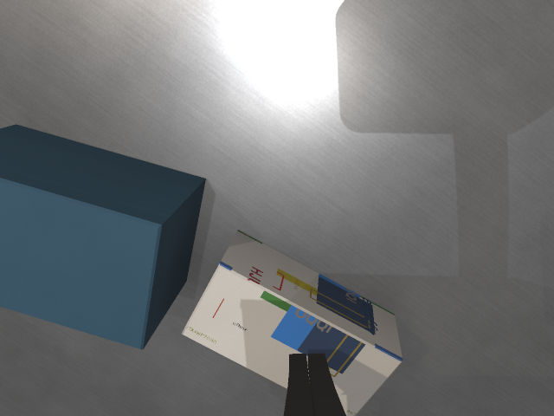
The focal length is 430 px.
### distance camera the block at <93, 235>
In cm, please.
~14.5 centimetres

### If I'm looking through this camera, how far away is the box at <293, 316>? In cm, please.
~16.8 centimetres

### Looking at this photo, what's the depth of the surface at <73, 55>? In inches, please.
~6.9 inches

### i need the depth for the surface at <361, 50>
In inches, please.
~6.3 inches

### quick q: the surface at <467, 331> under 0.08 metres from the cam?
no

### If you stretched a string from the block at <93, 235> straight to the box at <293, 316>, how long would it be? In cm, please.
~7.9 centimetres

